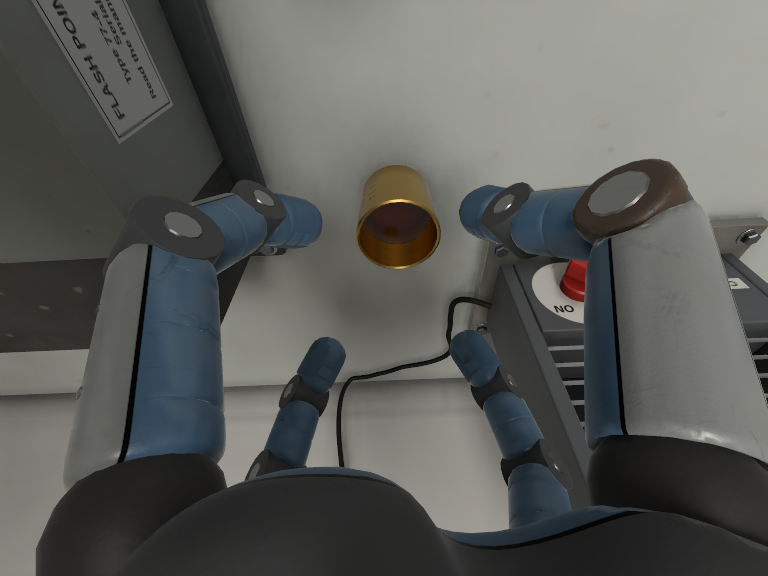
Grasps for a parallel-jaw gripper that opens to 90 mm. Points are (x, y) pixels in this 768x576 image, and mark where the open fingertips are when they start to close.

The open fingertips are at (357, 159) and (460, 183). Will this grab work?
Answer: No

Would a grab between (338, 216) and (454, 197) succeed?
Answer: Yes

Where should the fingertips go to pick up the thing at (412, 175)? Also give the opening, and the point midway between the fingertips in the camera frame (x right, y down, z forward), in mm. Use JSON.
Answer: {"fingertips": [[346, 205], [446, 196]], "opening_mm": 81, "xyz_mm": [9, -70, 267]}

